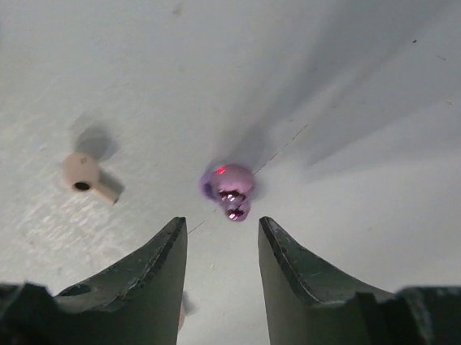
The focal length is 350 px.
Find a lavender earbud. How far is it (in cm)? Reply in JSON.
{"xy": [228, 183], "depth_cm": 15.6}
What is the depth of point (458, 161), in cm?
14.9
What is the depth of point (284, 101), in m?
0.136
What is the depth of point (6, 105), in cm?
14.4
